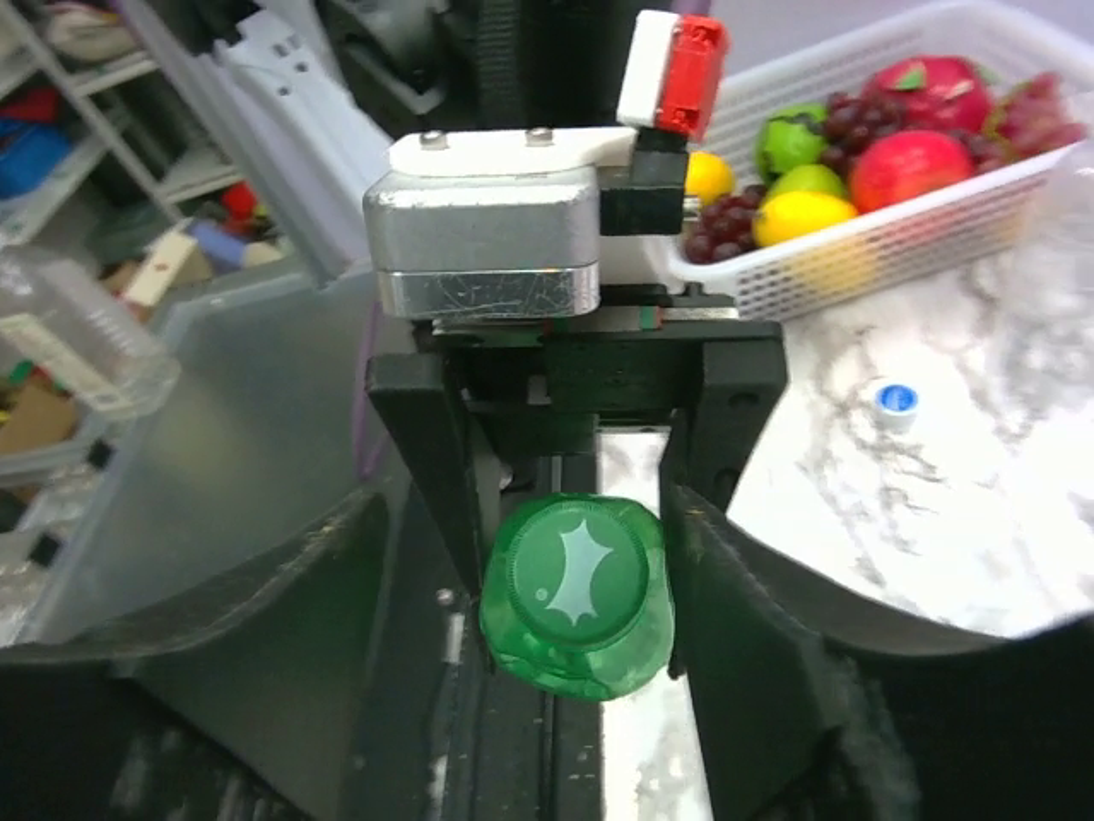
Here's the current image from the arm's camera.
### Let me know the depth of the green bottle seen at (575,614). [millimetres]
around 130 mm

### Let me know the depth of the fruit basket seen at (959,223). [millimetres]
around 480 mm

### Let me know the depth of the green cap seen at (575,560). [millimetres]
around 133 mm

